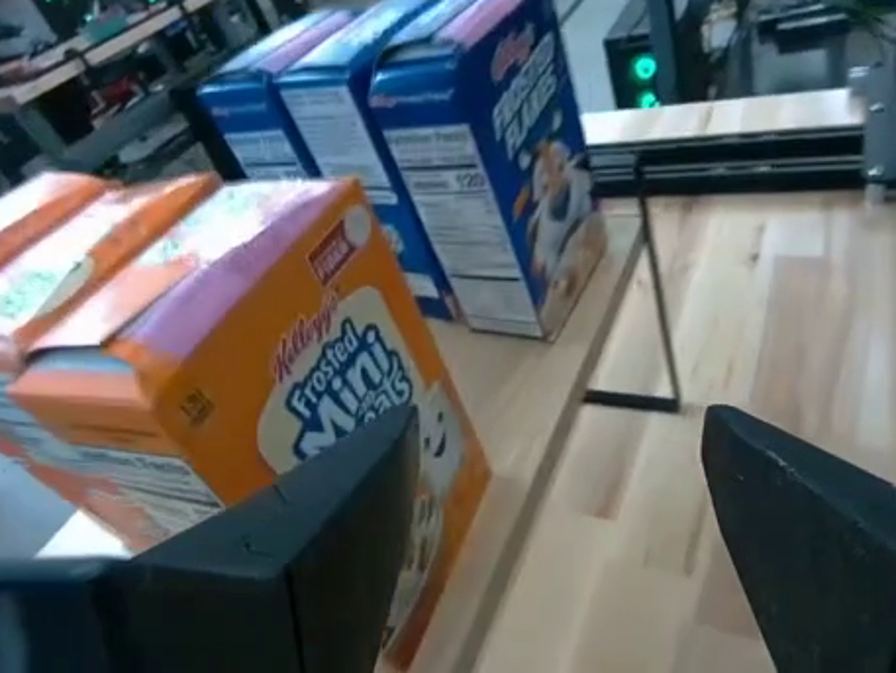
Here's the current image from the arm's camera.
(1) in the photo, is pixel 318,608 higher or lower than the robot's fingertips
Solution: lower
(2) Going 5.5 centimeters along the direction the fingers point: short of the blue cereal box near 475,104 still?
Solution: yes
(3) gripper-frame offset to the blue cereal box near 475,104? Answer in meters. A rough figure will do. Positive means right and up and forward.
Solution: (-0.02, 0.05, 0.11)
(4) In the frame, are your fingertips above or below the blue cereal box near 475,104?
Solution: below
